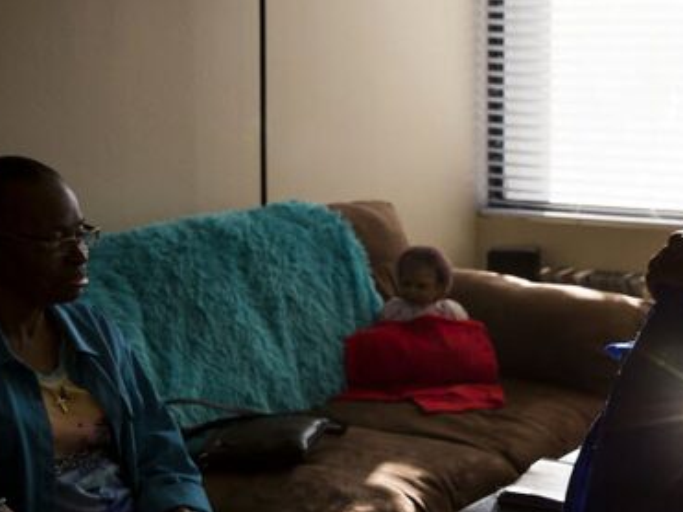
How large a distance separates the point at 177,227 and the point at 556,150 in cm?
174

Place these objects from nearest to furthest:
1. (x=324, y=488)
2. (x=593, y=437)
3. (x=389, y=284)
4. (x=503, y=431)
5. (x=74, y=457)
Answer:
1. (x=593, y=437)
2. (x=74, y=457)
3. (x=324, y=488)
4. (x=503, y=431)
5. (x=389, y=284)

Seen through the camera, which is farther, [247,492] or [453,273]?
[453,273]

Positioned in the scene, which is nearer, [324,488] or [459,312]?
[324,488]

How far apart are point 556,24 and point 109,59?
1678 millimetres

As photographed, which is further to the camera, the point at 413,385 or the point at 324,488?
the point at 413,385

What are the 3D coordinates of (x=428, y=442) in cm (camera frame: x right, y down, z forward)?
(18, 39, 281)

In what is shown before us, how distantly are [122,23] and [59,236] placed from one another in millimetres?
1386

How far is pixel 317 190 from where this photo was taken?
12.7 ft

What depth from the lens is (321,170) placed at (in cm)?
389

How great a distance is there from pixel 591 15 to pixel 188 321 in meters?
1.95

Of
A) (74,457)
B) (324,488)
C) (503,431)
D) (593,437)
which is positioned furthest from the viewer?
(503,431)

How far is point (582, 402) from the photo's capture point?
3.21m

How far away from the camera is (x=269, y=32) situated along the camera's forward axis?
3678 millimetres

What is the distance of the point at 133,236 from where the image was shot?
2.95 metres

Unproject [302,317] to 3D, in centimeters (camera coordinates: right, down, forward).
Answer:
(-9, 14, 320)

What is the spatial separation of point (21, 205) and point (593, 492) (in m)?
0.95

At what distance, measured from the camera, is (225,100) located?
3565 mm

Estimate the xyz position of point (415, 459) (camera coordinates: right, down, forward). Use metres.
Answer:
(0.14, 0.40, 2.68)

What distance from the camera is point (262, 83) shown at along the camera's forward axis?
351 centimetres

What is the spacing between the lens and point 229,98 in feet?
11.7

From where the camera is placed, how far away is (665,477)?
1391 millimetres

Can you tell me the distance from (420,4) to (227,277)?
153 centimetres
